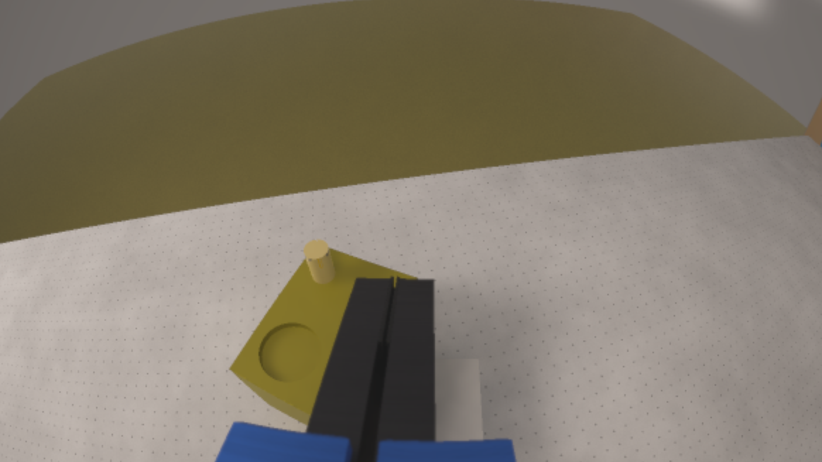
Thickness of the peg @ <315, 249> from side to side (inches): 0.5 in
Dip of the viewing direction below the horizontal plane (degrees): 48 degrees
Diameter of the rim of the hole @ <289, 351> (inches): 1.2 in
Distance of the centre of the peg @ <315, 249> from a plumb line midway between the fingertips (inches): 2.9 in
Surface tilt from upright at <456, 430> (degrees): 90 degrees
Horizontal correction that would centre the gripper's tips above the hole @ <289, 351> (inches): 2.2 in
